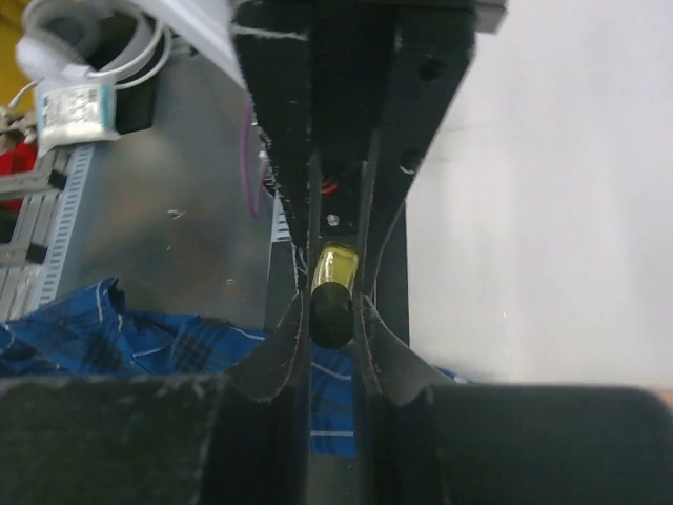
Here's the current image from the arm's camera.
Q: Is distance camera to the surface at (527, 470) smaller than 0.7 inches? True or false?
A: false
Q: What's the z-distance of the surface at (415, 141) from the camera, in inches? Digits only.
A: 5.3
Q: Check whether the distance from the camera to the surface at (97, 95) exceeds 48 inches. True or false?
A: false
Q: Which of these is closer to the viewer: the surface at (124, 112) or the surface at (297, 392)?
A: surface at (297, 392)
